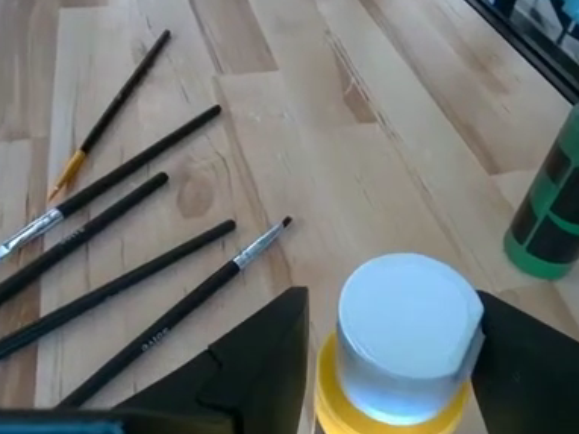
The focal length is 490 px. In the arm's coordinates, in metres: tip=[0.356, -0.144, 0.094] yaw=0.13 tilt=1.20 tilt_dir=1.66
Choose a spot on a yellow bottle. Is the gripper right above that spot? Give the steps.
Yellow bottle: at (397, 375)
Where the gripper would land: (389, 320)
Gap right in the picture: about -0.002 m
Gap up in the picture: about -0.025 m
Picture right, in the arm's axes = (cos(yaw), sin(yaw)) = (cos(0.13), sin(0.13)) = (0.992, 0.130)
Picture up, in the arm's axes = (-sin(yaw), cos(yaw)) = (-0.130, 0.992)
Move = gap right * picture right + gap up * picture up = -0.002 * (0.992, 0.130) + (-0.025) * (-0.130, 0.992) = (0.001, -0.025) m
Target = tip + move = (0.356, -0.144) + (0.001, -0.025) = (0.357, -0.169) m
Distance to move = sqrt(0.001^2 + (-0.025)^2) = 0.025 m
Lined up (within 0.02 m)? 0.025 >= 0.02, so no
